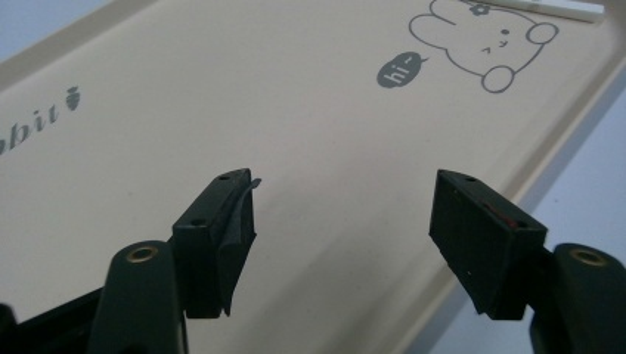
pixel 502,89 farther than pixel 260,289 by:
1.6 inches
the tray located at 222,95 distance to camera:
9.1 inches
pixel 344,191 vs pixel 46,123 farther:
pixel 46,123
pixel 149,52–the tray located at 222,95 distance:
3.5 inches
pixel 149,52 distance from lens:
10.3 inches
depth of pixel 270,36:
10.0 inches
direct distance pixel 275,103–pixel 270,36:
2.8 inches
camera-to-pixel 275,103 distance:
8.7 inches
